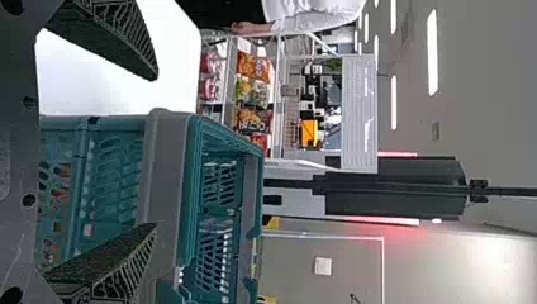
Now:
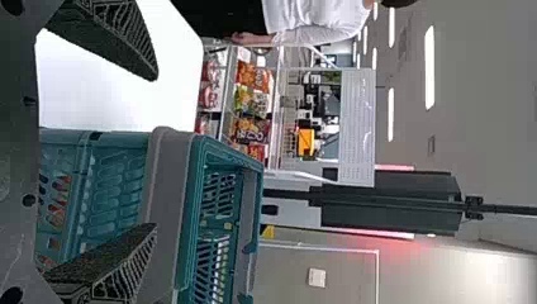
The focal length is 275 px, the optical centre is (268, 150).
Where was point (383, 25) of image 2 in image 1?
[384, 12]
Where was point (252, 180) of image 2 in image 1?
[253, 165]
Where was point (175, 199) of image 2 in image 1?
[174, 179]
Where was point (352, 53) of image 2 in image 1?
[354, 42]
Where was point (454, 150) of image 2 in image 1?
[458, 135]
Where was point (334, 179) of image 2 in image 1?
[337, 166]
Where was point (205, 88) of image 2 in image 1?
[205, 80]
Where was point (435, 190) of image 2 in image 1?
[439, 175]
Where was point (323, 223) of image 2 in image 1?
[327, 212]
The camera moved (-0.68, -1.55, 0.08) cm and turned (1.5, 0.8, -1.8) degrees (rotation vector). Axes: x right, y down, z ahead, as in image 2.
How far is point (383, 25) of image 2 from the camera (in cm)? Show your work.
Same point in image 1: (384, 12)
Lens distortion: small
With the camera's turn undone = (384, 12) rotated by (-1.5, -0.8, 1.8) degrees = (382, 25)
Disparity in x = 382 − 383 = -1 px, too small to triangulate
Depth ≈ 676.7 cm
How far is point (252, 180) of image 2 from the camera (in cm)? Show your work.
Same point in image 1: (253, 165)
Lens distortion: small
With the camera's turn undone = (253, 165) rotated by (-1.5, -0.8, 1.8) degrees = (249, 172)
Disparity in y = 172 − 180 = -8 px, too small to triangulate
Depth ≈ 55.7 cm
